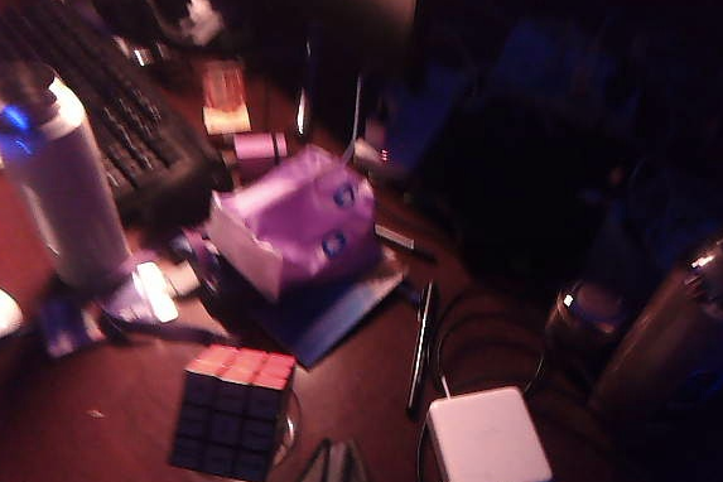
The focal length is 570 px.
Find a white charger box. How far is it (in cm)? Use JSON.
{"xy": [488, 449], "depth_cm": 44.0}
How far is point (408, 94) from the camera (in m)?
0.73
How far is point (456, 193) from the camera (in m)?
0.65
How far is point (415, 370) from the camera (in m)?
0.51
